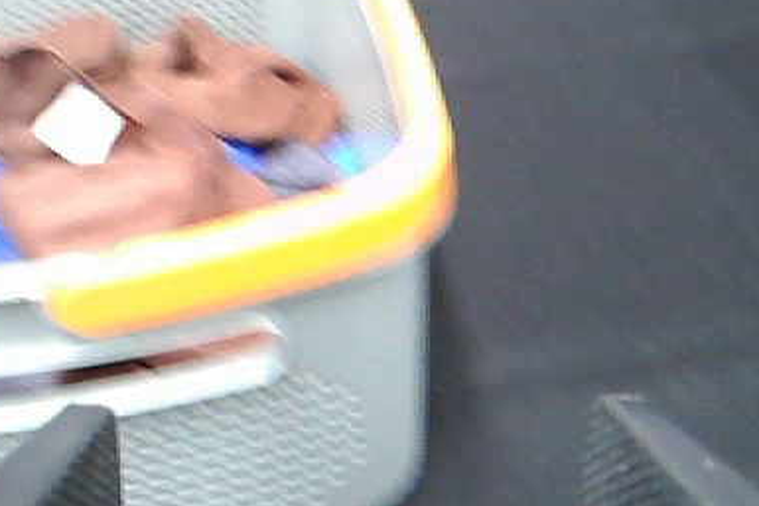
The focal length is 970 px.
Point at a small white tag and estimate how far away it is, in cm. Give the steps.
Position in the image: (81, 128)
Opposite edges: (52, 103), (108, 153)
Apparent size = sqrt((108 - 52)^2 + (153 - 103)^2) = 75 px
Real size ≈ 3.5 cm
Distance = focal length * real size / apparent size = 970 * 3.5 / 75 = 45.3 cm
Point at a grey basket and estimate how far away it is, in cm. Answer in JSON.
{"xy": [286, 443], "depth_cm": 38.7}
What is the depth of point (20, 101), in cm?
48.9
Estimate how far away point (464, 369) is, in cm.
50.8
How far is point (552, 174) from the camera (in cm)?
62.7
